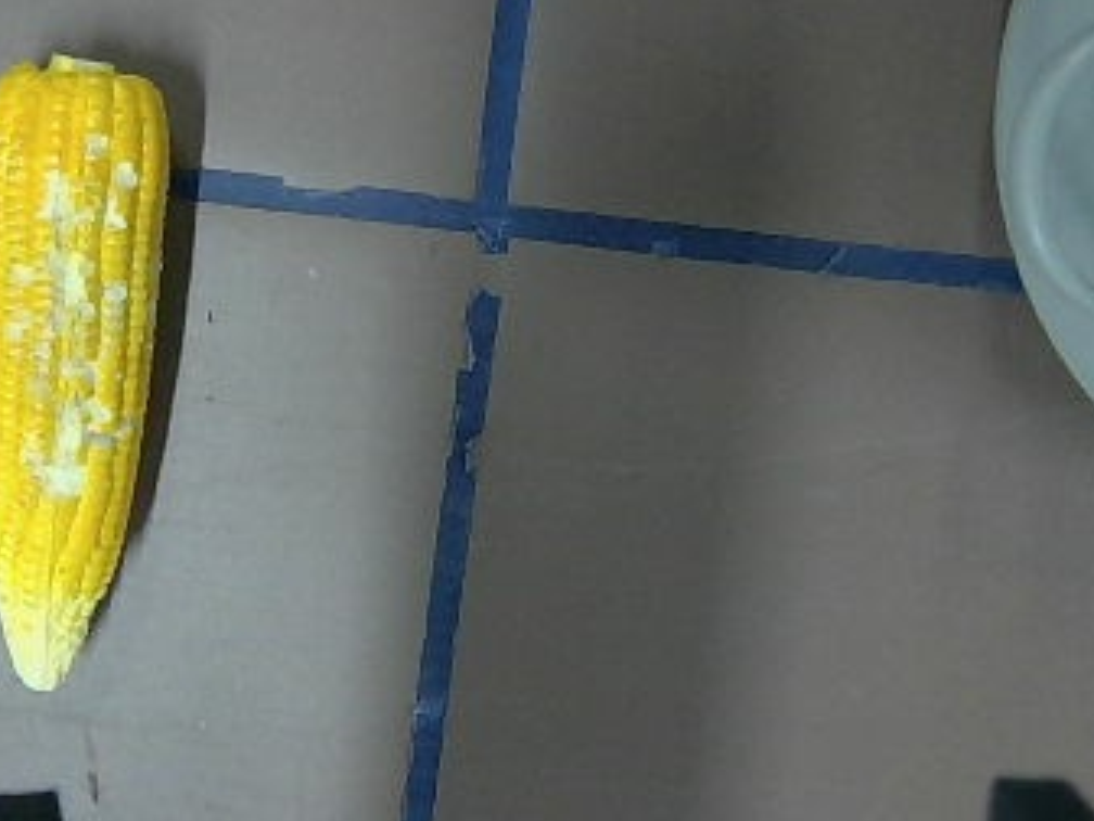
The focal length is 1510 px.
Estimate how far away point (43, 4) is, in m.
0.44
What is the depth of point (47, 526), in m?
0.42
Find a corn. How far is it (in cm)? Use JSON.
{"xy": [73, 174], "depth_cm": 40.1}
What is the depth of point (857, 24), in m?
0.44
